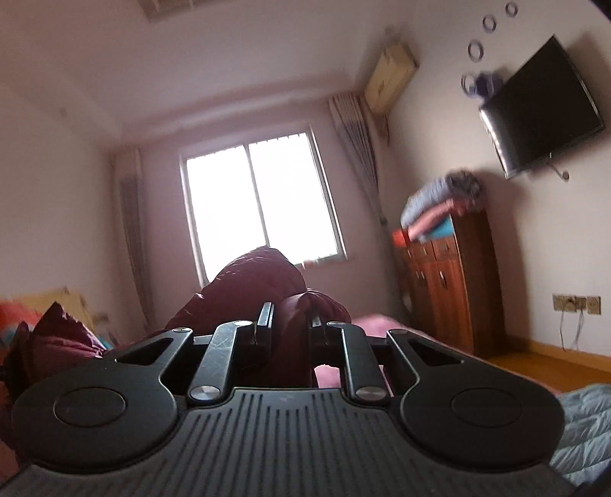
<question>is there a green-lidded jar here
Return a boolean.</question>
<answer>false</answer>
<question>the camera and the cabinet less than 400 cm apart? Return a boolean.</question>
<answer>true</answer>
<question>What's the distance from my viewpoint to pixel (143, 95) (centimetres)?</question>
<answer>188 cm</answer>
